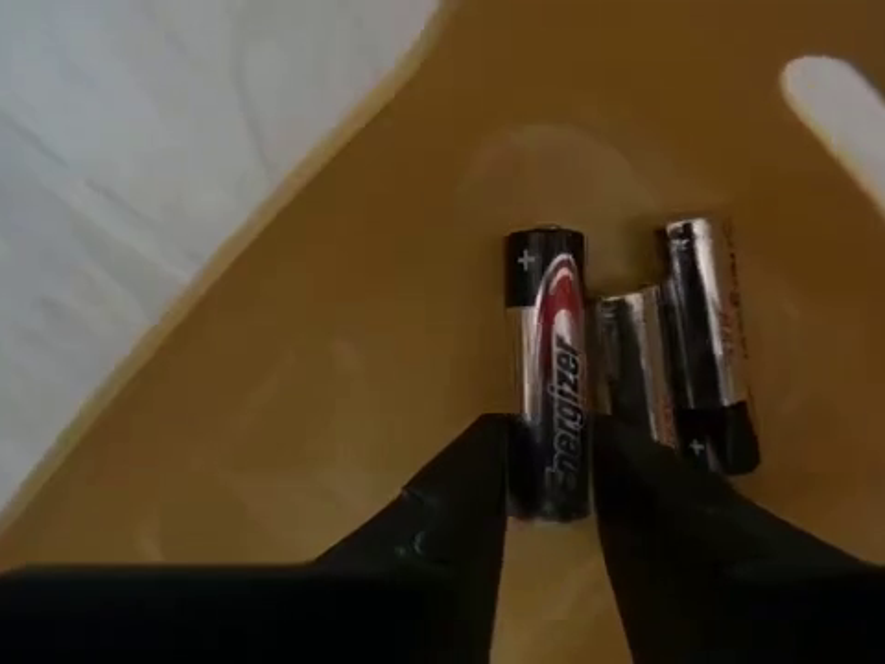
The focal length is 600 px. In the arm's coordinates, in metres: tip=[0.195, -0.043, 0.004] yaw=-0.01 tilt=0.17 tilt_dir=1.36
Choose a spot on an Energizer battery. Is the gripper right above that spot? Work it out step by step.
Energizer battery: pixel (550, 369)
Spot straight below the gripper: (546, 438)
Offset right in the picture ≈ 0.000 m
Offset up in the picture ≈ 0.015 m
Picture right, in the arm's axes = (cos(yaw), sin(yaw)) = (cos(-0.01), sin(-0.01)) = (1.000, -0.010)
Picture up, in the arm's axes = (-sin(yaw), cos(yaw)) = (0.010, 1.000)
Move = offset right · picture right + offset up · picture up = 0.000 · (1.000, -0.010) + 0.015 · (0.010, 1.000) = (0.000, 0.015) m
Target = tip + move = (0.195, -0.043) + (0.000, 0.015) = (0.195, -0.028) m
Distance to move = √(0.000² + 0.015²) = 0.015 m
Lined up (within 0.02 m)? 0.015 < 0.02, so yes
